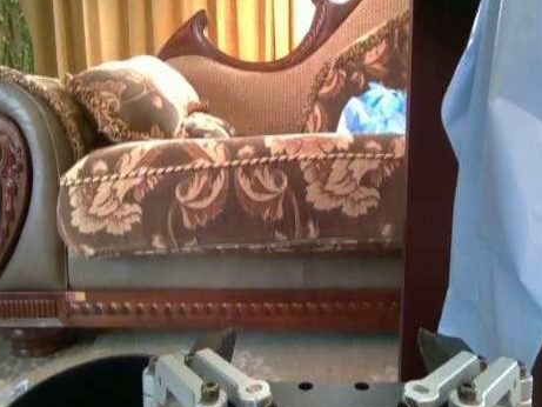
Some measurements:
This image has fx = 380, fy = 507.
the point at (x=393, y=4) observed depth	180 cm
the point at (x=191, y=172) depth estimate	99 cm
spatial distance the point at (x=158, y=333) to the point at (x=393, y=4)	151 cm
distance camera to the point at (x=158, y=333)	121 cm
